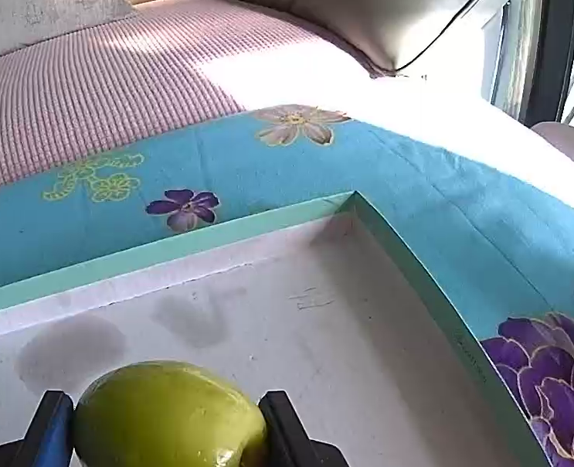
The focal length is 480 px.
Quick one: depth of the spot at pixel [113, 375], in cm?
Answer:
Roughly 10.2 centimetres
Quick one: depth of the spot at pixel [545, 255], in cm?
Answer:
Roughly 26.9 centimetres
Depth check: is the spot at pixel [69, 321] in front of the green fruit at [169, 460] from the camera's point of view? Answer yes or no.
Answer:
No
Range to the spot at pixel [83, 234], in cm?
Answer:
Roughly 29.0 centimetres
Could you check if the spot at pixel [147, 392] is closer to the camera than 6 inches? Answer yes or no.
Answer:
Yes
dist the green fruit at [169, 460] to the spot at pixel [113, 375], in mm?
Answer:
Roughly 26 millimetres
